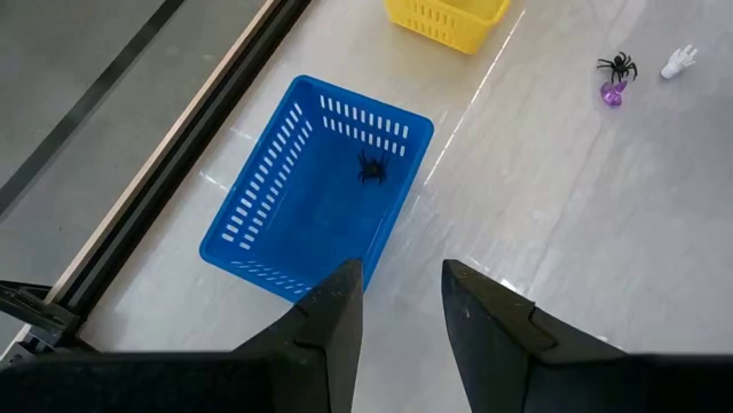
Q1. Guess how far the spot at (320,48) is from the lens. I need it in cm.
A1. 35.8 cm

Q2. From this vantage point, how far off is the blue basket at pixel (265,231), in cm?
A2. 30.2 cm

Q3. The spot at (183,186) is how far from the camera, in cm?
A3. 32.5 cm

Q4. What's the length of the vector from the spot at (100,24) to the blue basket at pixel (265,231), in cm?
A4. 176.6 cm

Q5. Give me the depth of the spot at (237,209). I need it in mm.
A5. 266 mm

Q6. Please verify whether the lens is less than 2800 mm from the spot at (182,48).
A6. yes

